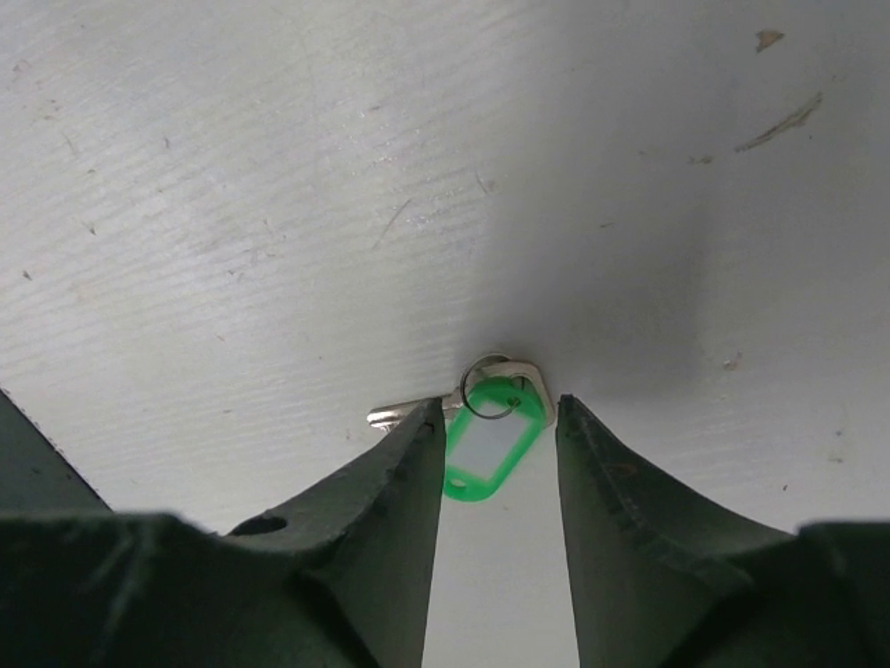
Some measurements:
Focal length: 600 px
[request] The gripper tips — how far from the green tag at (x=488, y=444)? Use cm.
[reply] 2.1
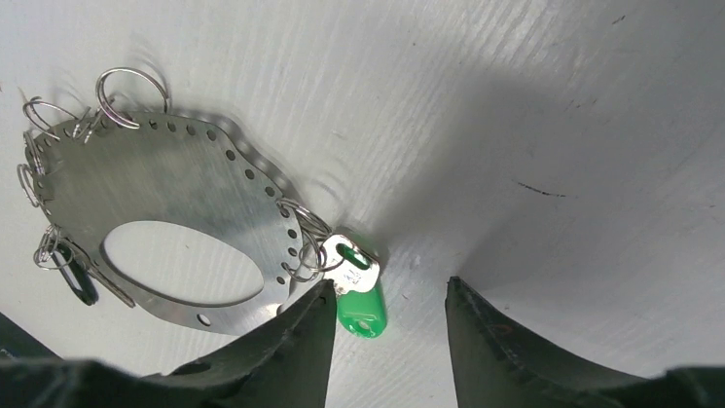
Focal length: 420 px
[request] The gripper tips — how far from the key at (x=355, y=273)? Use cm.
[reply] 1.9
